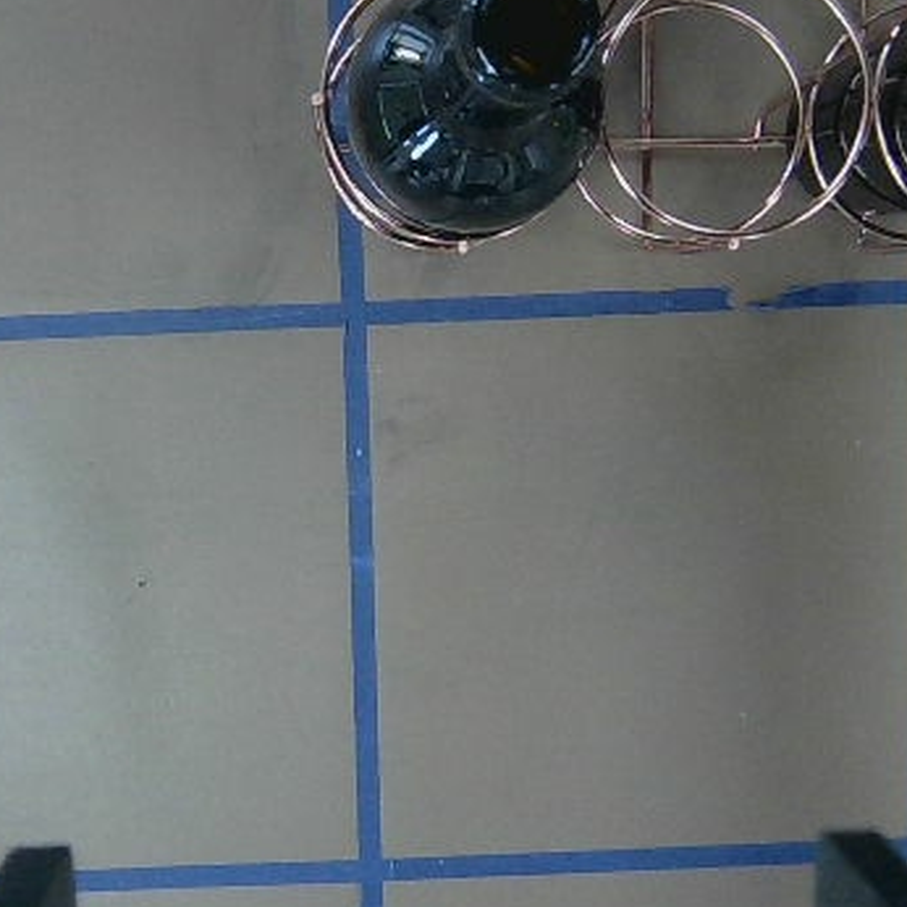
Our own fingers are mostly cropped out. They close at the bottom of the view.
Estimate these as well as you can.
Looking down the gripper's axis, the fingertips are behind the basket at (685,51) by 342 millimeters.
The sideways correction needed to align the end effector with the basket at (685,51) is 123 millimeters to the right.
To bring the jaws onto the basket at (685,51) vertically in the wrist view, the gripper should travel 175 millimeters up.
